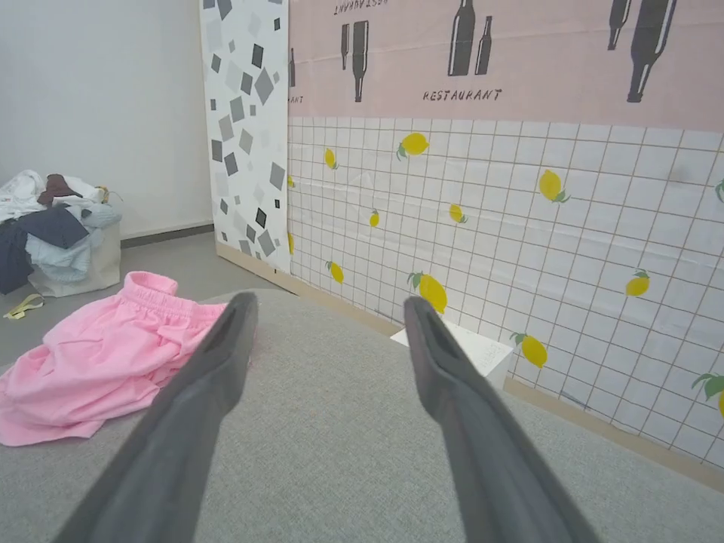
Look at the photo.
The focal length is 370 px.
- lens-to-point x=62, y=486 distance: 23.3 centimetres
- lens-to-point x=584, y=171 distance: 71.1 centimetres
- lens-to-point x=320, y=460 distance: 27.7 centimetres
- lens-to-point x=663, y=88 distance: 61.6 centimetres
